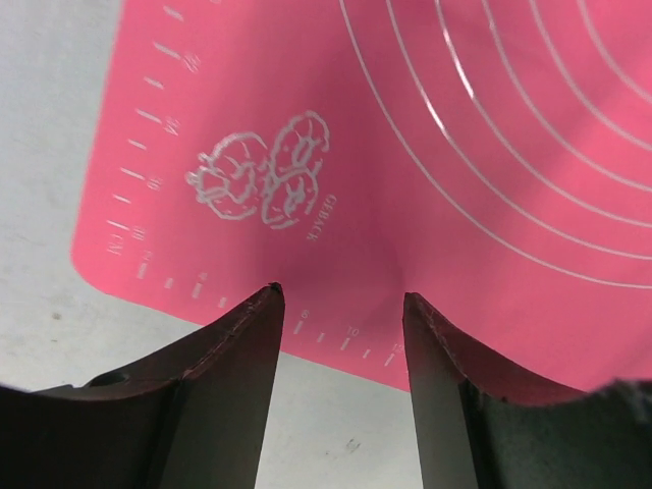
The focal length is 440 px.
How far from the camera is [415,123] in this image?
130 mm

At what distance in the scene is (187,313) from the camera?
16.3 cm

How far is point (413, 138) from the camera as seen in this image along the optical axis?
132 mm

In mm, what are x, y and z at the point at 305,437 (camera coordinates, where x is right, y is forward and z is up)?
(-9, 194, -85)

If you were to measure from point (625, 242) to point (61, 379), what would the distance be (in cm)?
21.8

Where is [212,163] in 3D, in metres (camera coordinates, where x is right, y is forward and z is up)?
(-0.034, 0.137, 0.025)

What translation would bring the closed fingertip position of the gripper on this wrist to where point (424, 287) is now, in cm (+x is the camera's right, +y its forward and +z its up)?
(3.0, 0.8, 0.3)

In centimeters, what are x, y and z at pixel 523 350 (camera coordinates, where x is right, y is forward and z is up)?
(7.9, 17.0, -4.2)

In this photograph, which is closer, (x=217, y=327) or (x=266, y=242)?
(x=217, y=327)

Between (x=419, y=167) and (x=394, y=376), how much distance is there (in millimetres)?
87

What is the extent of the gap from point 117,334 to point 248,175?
3.23 inches

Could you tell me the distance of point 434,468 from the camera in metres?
0.087

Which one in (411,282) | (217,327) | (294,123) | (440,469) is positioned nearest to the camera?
(440,469)

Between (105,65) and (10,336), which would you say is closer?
(105,65)

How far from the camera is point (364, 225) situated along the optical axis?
0.145 metres

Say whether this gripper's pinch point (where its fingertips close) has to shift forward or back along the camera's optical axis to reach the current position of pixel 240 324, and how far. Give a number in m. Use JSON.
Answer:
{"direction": "back", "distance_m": 0.040}

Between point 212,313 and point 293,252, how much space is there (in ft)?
0.130

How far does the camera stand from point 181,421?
0.227 feet

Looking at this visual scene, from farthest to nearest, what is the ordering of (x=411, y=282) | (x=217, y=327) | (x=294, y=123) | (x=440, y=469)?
(x=411, y=282), (x=294, y=123), (x=217, y=327), (x=440, y=469)

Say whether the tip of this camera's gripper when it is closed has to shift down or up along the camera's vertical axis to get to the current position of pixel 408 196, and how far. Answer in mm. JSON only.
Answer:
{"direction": "up", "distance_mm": 34}

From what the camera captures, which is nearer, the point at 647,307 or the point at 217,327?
the point at 217,327

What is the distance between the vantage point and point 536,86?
0.124m

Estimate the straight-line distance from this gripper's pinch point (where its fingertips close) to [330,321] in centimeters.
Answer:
1.8

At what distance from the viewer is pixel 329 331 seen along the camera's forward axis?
6.55 inches

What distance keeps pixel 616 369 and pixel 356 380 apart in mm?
109

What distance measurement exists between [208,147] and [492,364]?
0.327ft

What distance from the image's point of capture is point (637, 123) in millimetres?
128
